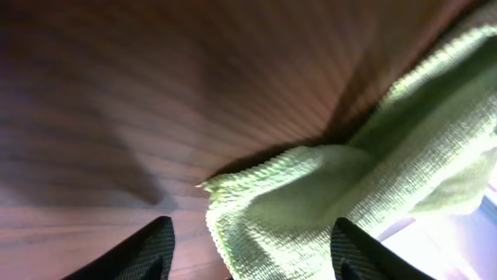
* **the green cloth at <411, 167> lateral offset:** right 6.6 cm
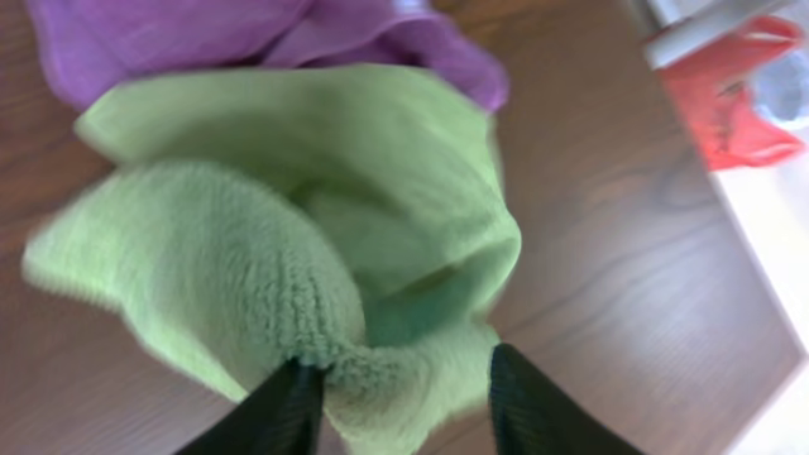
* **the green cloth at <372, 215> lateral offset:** left 2.0 cm
